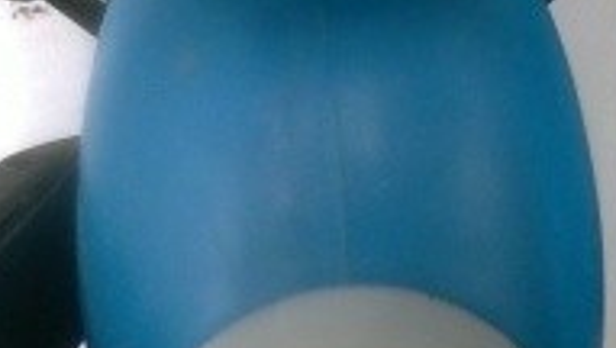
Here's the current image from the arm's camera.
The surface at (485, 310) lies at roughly 0.071 m from the camera.
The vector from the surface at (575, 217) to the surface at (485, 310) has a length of 0.015 m.
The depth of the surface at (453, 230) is 0.070 m.
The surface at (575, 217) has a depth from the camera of 0.076 m.
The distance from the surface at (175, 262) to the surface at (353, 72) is 0.027 m.
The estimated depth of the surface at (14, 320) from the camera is 0.078 m.
